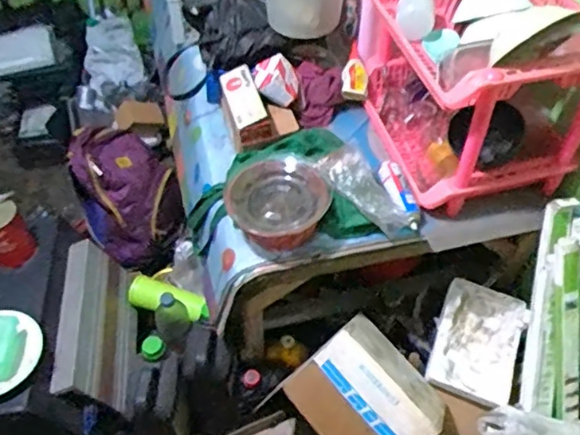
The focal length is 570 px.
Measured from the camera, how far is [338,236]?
1.169 meters

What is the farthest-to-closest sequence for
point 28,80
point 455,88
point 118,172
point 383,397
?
point 28,80 → point 118,172 → point 383,397 → point 455,88

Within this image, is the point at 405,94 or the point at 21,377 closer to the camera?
the point at 21,377

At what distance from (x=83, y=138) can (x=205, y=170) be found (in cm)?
45.7

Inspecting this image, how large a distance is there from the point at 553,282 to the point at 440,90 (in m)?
0.480

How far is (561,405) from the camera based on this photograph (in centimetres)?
122.8

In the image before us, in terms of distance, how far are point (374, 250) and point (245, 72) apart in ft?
1.694

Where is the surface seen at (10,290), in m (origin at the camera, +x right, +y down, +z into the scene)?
(-0.711, 0.185, 1.458)

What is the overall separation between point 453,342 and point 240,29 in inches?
34.36

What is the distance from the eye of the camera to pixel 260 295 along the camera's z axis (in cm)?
119.0

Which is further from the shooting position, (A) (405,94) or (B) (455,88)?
(A) (405,94)

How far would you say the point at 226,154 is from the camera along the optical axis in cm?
133.5

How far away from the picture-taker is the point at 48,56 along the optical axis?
2.241 meters

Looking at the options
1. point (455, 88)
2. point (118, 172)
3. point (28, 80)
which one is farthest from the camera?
point (28, 80)

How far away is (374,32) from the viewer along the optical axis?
4.420 feet

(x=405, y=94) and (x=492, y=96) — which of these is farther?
(x=405, y=94)

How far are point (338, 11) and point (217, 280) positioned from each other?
67.6 cm

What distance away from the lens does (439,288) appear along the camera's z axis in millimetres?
1435

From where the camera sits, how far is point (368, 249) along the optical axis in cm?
114.1

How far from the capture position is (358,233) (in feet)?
3.782

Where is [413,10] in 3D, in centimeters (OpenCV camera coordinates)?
(24.3, -40.6, 111.8)

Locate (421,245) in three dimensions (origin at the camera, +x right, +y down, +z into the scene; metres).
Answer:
(0.268, 0.057, 1.171)

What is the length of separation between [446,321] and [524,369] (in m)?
0.188
